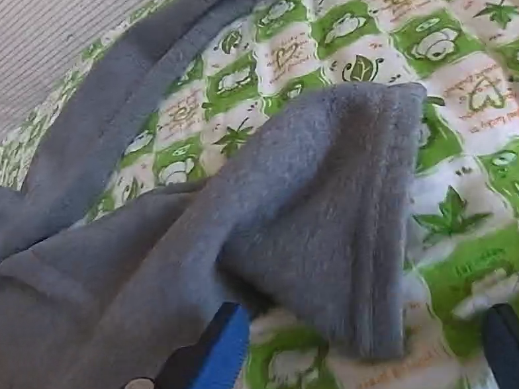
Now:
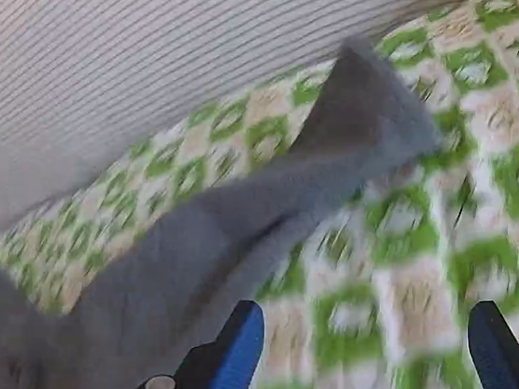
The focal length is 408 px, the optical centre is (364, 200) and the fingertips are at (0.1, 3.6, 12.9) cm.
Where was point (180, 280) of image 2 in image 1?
[109, 95]
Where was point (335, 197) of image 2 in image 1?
[232, 13]
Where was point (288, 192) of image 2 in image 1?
[195, 9]
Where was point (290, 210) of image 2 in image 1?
[194, 21]
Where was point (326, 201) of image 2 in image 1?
[224, 16]
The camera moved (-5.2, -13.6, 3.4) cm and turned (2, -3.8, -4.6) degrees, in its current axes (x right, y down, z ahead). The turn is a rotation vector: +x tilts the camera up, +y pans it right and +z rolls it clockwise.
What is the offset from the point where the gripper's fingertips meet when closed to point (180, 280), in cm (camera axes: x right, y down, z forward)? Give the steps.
Match in image 1: (109, 95)
Lens distortion: too large to triangulate
Estimated depth ≈ 24.5 cm
Right of the camera ≈ -12.1 cm
Down from the camera ≈ 5.3 cm
Offset = (right, down, depth) − fingertips = (-12.1, 5.3, 24.5) − (0.1, 3.6, 12.9) = (-12.2, 1.7, 11.6) cm
Between the fingers? no
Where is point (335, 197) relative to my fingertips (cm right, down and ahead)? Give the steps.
Match in image 1: (232, 13)
Lens distortion: too large to triangulate
Estimated depth ≈ 24.1 cm
Right of the camera = (x − centre x) × depth ÷ focal length = (335 − 364) × 24.1 ÷ 408 = -1.7 cm
Down from the camera = (y − centre y) × depth ÷ focal length = (197 − 200) × 24.1 ÷ 408 = -0.2 cm
Offset = (right, down, depth) − fingertips = (-1.7, -0.2, 24.1) − (0.1, 3.6, 12.9) = (-1.8, -3.8, 11.2) cm
Between the fingers? no
